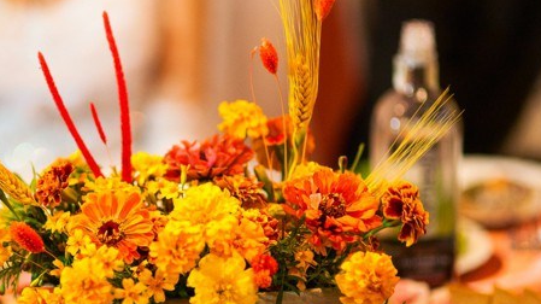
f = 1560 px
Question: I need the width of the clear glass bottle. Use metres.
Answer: 0.09 m

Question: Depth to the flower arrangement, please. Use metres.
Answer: 1.08 m

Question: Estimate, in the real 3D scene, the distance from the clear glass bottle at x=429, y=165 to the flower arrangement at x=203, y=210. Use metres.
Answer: 0.47 m

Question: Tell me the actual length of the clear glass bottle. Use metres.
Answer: 0.25 m

